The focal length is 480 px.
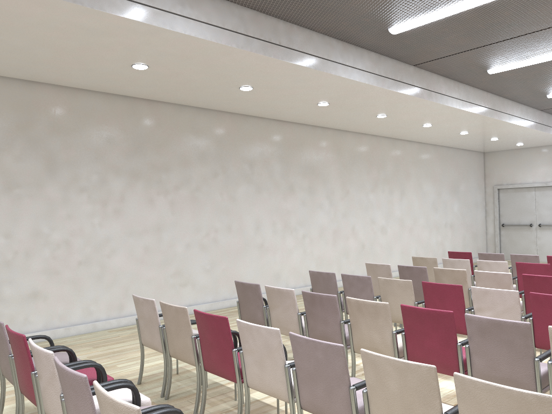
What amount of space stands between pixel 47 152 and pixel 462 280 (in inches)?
227

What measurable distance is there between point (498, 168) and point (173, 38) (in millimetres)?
13133

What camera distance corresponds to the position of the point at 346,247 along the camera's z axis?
10.8m

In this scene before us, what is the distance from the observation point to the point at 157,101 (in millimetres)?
7717

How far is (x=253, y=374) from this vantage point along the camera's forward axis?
11.1ft

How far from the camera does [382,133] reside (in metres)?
11.4

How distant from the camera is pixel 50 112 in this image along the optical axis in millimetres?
6617

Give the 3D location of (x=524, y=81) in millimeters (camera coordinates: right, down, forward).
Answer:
(4607, -2339, 8853)

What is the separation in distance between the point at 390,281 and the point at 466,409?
10.4ft

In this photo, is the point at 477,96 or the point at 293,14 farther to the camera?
the point at 477,96

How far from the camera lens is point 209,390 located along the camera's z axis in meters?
4.48

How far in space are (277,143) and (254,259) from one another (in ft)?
7.68

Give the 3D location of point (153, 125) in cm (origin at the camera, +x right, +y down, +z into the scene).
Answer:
(-196, -132, 767)

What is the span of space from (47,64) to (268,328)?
4530 mm

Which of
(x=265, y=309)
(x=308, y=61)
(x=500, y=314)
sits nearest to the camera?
(x=500, y=314)

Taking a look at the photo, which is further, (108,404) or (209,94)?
(209,94)

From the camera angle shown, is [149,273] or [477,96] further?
[477,96]

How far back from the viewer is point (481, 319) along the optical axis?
3333mm

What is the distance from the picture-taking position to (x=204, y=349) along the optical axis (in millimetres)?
3814

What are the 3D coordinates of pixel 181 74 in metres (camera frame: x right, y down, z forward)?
(-1.24, -1.75, 6.26)

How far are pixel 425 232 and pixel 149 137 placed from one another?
8399 mm

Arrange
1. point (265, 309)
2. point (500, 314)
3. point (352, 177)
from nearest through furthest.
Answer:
point (500, 314) < point (265, 309) < point (352, 177)

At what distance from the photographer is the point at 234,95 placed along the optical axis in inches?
293
